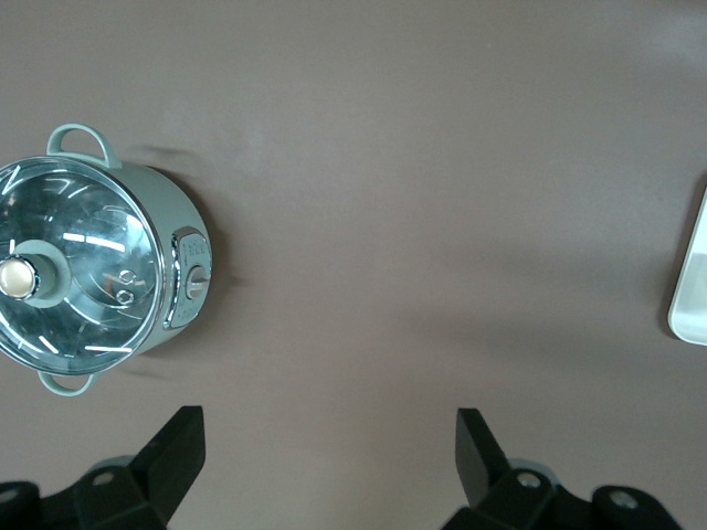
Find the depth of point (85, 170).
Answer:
45.1cm
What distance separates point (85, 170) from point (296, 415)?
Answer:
40.5cm
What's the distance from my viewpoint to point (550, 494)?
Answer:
10.2cm
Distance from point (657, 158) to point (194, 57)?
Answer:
59.2cm
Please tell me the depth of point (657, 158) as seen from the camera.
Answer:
51.5cm
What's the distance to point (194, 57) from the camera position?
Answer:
54.9cm
